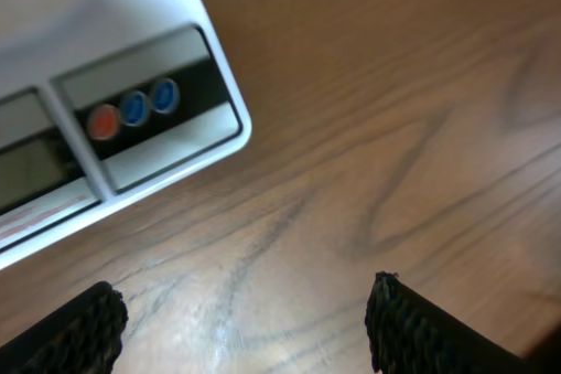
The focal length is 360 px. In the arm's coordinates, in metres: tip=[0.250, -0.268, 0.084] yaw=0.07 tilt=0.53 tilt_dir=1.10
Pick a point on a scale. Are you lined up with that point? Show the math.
Scale: at (53, 125)
Going straight down, the gripper lands at: (191, 237)
Offset right in the image ≈ -0.061 m
Offset up in the image ≈ 0.053 m
Image right, in the arm's axes = (cos(yaw), sin(yaw)) = (cos(0.07), sin(0.07)) = (0.998, 0.070)
Image up, in the arm's axes = (-sin(yaw), cos(yaw)) = (-0.070, 0.998)
Move = offset right × image right + offset up × image up = -0.061 × (0.998, 0.070) + 0.053 × (-0.070, 0.998) = (-0.065, 0.049) m
New position = tip + move = (0.250, -0.268) + (-0.065, 0.049) = (0.185, -0.219) m
Distance to move = √((-0.065)² + 0.049²) = 0.081 m
Lined up (within 0.02 m)? 0.081 ≥ 0.02, so no
